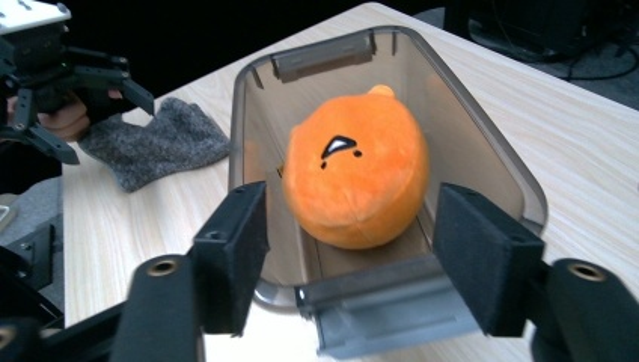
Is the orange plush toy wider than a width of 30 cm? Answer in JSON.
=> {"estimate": false}
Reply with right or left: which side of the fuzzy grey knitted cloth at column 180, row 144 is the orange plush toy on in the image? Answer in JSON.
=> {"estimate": "right"}
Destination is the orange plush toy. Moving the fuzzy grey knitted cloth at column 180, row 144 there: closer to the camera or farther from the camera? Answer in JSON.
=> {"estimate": "closer"}
